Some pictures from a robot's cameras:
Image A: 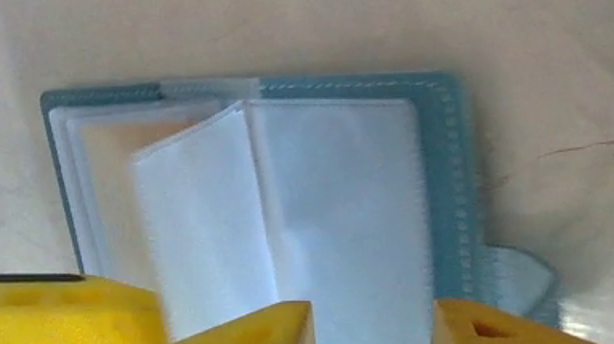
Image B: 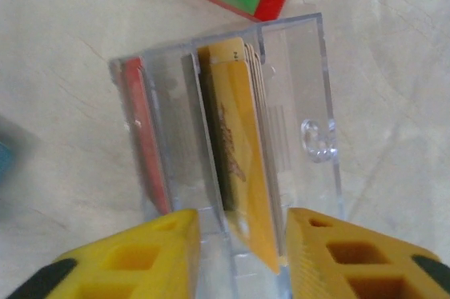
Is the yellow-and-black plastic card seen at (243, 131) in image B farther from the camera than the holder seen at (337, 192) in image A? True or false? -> false
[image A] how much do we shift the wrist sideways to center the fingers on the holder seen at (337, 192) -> left 0.008 meters
